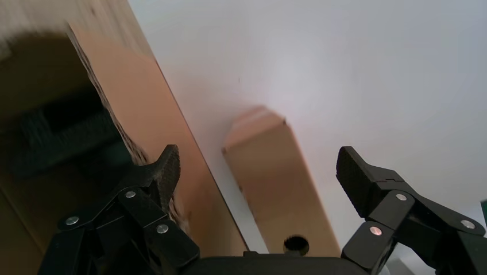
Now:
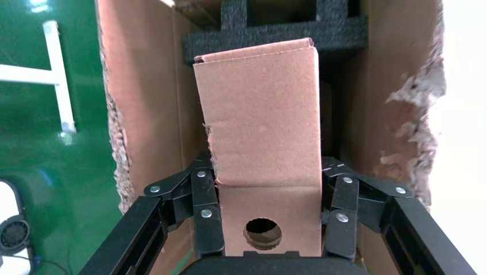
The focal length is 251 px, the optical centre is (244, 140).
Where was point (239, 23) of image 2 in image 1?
[45, 132]
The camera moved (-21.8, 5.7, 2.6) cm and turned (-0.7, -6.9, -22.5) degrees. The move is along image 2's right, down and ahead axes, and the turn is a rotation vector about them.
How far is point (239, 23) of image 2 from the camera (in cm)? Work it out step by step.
Same point in image 1: (45, 132)
Lens distortion: small
Corrected for the turn = (45, 132) rotated by (0.7, 6.9, 22.5) degrees = (106, 66)
Shift in x = 106 - 239 = -133 px
Pixels from centre = 106 - 244 = -138 px
Depth = (focal length × move right - pixels from centre × move ahead) / shift = (251 × (-21.8) - (-138) × 2.6) / (-133) = (-5471.8 - (-358.8)) / (-133) = -5113 / (-133) = 38.4 cm
